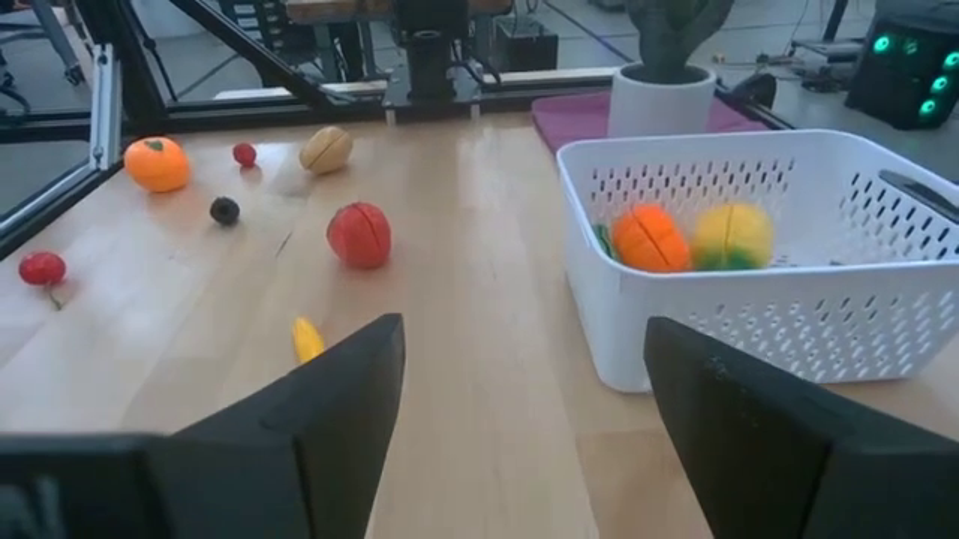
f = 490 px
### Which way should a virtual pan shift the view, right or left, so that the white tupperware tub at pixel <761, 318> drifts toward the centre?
Right

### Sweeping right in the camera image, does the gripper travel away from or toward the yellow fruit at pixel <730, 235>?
Toward

